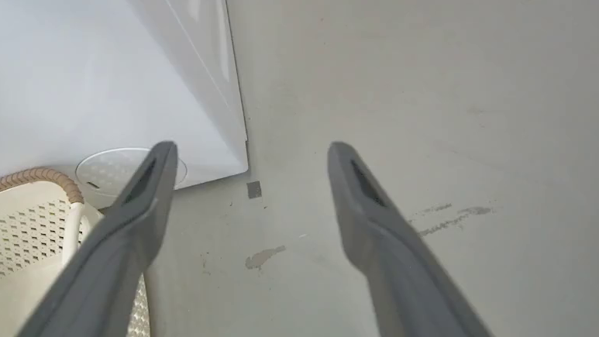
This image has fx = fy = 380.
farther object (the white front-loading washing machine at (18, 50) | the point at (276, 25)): point at (276, 25)
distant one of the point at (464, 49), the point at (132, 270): point at (464, 49)
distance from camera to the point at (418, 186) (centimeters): 42.8
